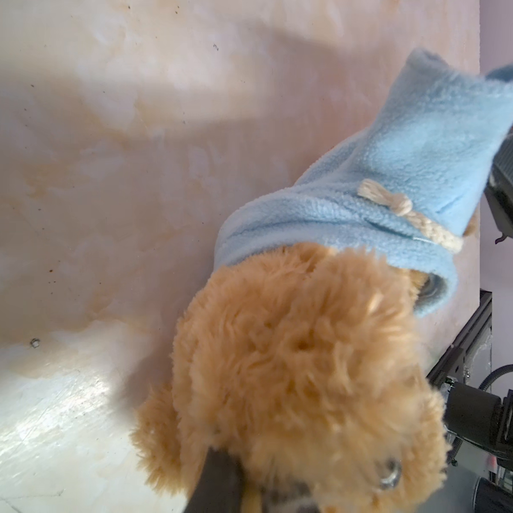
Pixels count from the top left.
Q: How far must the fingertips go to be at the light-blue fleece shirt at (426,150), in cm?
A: Roughly 10.4 cm.
